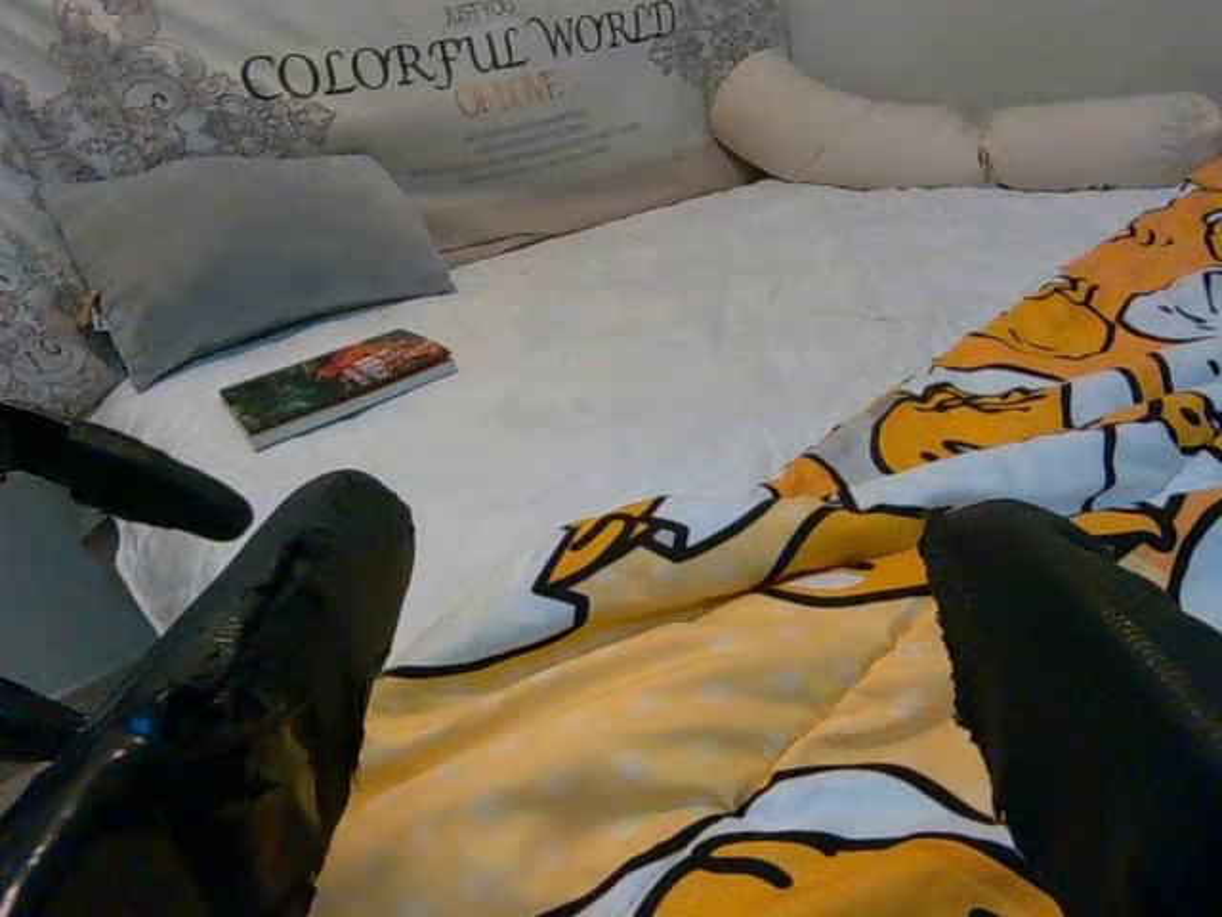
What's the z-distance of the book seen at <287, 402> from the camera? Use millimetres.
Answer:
738 mm
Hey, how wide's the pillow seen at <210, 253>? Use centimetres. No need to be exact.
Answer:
22 cm
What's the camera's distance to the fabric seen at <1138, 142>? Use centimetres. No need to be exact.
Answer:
98 cm
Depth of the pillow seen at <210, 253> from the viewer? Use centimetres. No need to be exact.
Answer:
88 cm
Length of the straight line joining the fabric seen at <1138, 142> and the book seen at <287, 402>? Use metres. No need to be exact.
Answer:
1.07 m
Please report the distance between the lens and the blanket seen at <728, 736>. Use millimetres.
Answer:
291 mm
